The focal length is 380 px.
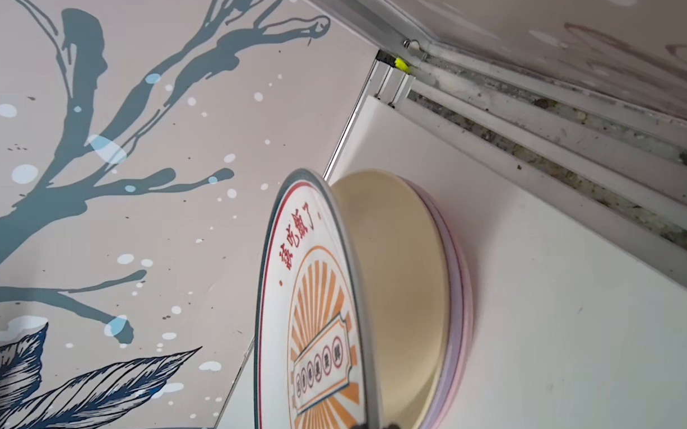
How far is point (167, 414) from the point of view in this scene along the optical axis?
544 mm

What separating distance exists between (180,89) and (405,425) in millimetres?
326

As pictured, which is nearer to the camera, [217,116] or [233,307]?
[217,116]

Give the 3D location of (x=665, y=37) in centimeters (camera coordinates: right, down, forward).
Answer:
(10.1, -5.2, 11.2)

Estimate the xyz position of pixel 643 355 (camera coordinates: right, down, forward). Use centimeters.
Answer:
(14.1, 6.2, 16.3)

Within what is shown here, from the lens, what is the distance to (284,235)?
0.189 metres

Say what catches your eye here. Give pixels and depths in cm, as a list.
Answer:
- sunburst plate (305, 305): 17.0 cm

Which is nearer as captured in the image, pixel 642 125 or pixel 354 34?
pixel 642 125

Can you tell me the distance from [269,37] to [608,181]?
0.309 meters

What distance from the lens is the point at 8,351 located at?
0.419 m

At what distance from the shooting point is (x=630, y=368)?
166 millimetres

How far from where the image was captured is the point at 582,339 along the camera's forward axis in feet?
0.609

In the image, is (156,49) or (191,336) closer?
(156,49)

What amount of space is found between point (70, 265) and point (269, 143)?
0.230 m

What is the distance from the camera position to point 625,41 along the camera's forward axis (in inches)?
5.24

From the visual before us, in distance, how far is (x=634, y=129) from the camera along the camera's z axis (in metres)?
0.228

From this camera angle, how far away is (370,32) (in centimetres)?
38.5

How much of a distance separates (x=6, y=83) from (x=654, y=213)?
45.3cm
